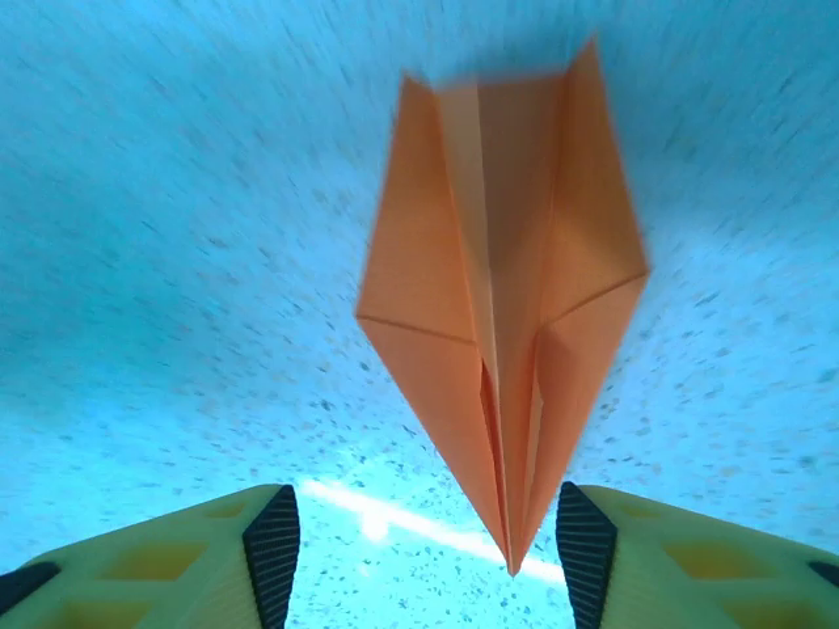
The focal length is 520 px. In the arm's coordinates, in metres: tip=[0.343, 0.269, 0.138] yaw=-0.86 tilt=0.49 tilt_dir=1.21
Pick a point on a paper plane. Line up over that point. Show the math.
Paper plane: at (505, 302)
Where the gripper would land: (493, 408)
Offset right in the picture ≈ 0.005 m
Offset up in the picture ≈ 0.038 m
Picture right, in the arm's axes = (cos(yaw), sin(yaw)) = (cos(-0.86), sin(-0.86)) = (0.652, -0.758)
Picture up, in the arm's axes = (-sin(yaw), cos(yaw)) = (0.758, 0.652)
Move = offset right · picture right + offset up · picture up = 0.005 · (0.652, -0.758) + 0.038 · (0.758, 0.652) = (0.032, 0.021) m
New position = tip + move = (0.343, 0.269) + (0.032, 0.021) = (0.375, 0.290) m
Length of the move = √(0.032² + 0.021²) = 0.038 m
Lined up before the move (within 0.02 m)? 0.038 ≥ 0.02, so no
